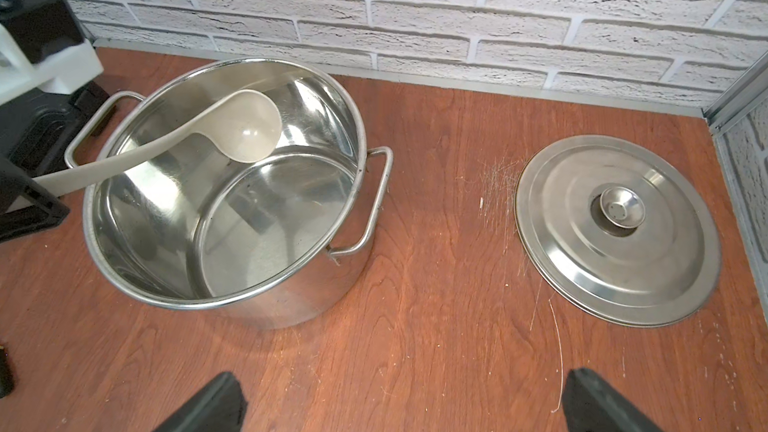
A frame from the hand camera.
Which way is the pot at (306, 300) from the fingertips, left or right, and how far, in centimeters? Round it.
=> 10 to the left
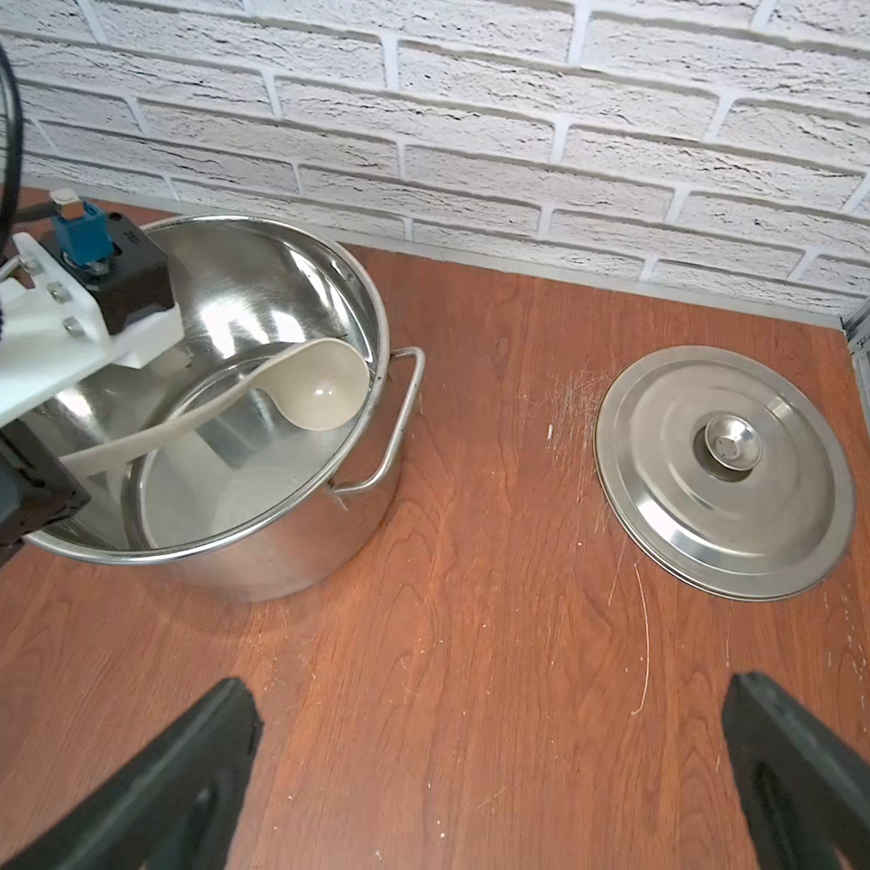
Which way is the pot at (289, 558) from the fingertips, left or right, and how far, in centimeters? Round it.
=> 14 to the left
